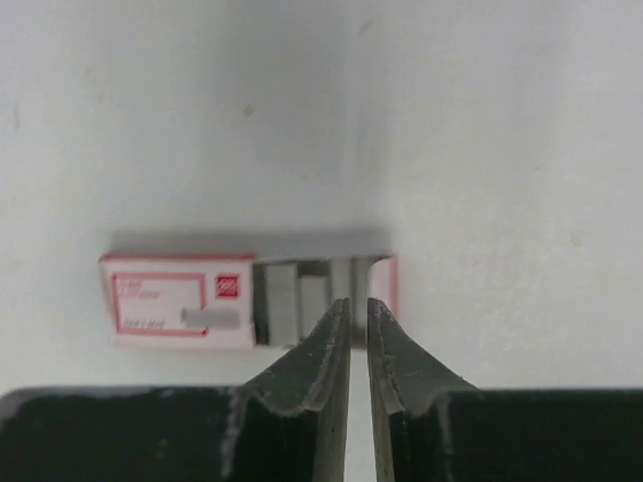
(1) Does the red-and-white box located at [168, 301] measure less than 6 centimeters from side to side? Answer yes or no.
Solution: yes
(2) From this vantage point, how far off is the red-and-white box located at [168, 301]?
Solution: 18.7 centimeters
